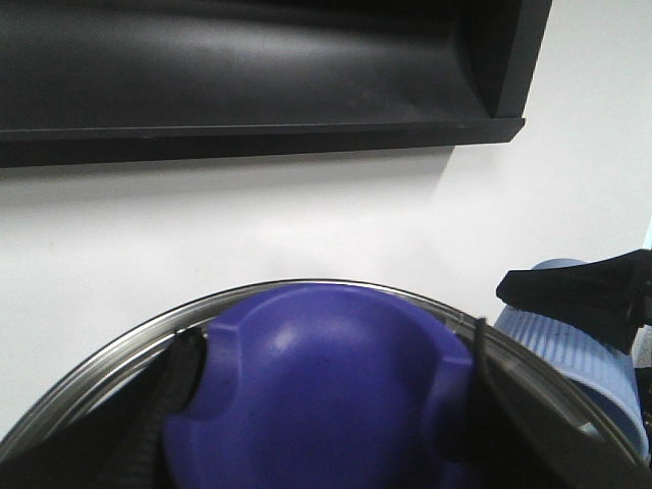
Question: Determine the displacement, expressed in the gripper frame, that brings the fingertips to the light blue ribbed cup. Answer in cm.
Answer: 12.3 centimeters to the right, 6.7 centimeters down and 8.8 centimeters forward

